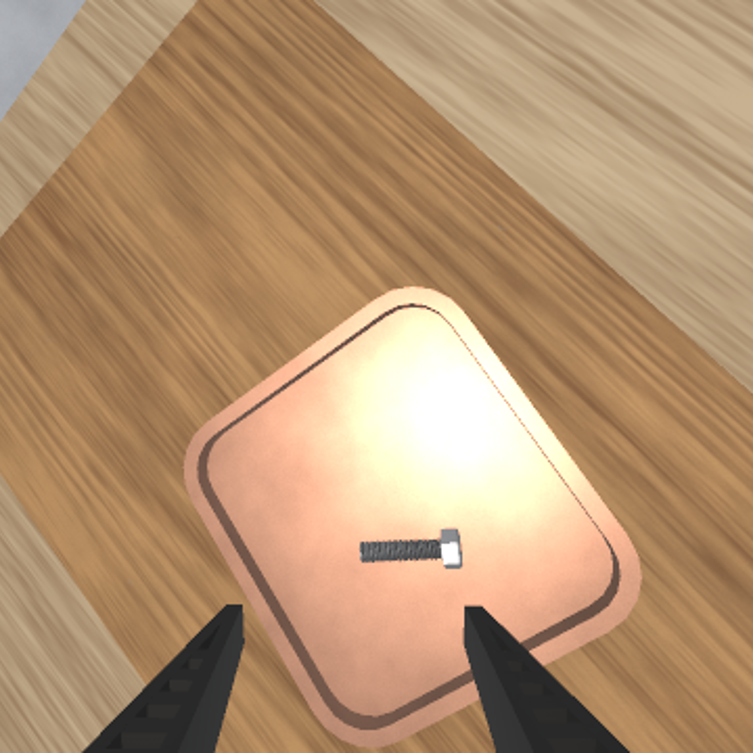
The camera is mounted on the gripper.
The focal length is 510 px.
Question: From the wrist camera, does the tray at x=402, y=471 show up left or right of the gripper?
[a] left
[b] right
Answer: b

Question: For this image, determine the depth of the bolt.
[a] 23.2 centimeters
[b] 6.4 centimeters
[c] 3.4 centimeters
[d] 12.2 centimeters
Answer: a

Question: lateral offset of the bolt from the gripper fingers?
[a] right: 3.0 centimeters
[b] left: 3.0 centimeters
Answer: a

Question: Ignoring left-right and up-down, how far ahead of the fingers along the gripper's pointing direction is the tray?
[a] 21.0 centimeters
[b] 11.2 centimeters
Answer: b

